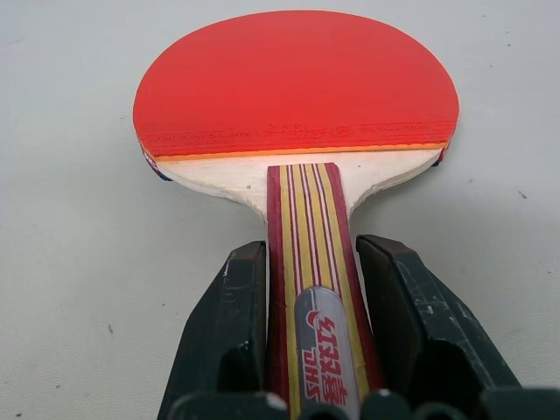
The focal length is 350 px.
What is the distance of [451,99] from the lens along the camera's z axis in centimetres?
14.8

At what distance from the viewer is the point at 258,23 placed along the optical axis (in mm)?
175

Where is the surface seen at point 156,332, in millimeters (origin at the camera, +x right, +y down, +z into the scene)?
(-40, 38, 110)

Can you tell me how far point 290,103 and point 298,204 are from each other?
54mm

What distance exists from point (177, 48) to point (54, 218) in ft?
0.316

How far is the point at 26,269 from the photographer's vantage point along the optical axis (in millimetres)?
128

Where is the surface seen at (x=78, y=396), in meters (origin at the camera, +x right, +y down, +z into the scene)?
(-0.060, 0.054, 0.102)

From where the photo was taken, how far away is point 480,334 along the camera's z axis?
6.2 cm

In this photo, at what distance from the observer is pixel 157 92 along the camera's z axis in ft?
0.492

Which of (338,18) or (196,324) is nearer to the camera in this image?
(196,324)

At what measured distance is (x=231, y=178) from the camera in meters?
0.128

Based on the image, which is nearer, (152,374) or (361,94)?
(152,374)

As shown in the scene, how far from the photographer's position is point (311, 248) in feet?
0.324

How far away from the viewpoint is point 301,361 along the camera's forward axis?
73 mm

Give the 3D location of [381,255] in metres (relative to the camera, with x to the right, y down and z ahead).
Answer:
(0.024, 0.010, 0.083)

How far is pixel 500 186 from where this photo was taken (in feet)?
0.440

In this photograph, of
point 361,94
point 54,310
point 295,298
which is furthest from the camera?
point 361,94

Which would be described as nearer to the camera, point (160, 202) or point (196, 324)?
point (196, 324)

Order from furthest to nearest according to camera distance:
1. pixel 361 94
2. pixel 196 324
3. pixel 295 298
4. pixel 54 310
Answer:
pixel 361 94 → pixel 54 310 → pixel 295 298 → pixel 196 324

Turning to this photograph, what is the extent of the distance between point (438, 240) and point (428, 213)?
0.011 meters

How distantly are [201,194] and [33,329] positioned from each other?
7.3 centimetres

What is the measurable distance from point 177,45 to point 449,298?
0.164m
